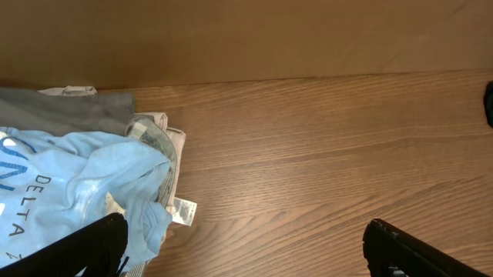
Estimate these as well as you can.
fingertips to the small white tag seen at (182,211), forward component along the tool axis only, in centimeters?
Along the tool axis, the small white tag seen at (182,211) sits beyond the tool tip by 23.5 cm.

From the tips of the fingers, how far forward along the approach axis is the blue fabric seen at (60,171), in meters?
Along the tool axis, the blue fabric seen at (60,171) sits beyond the tool tip by 0.165 m.

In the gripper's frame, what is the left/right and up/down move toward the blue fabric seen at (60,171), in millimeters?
To center the blue fabric seen at (60,171) on the tool axis, the gripper moves 212 mm left and 85 mm down.

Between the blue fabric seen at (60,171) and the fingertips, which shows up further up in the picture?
In the picture, the blue fabric seen at (60,171) appears further up.

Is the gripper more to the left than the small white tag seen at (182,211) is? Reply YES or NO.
NO.

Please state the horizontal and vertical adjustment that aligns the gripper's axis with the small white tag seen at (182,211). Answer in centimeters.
To line the gripper up with the small white tag seen at (182,211) in its own frame, it should move 10.4 cm left and 20.6 cm down.

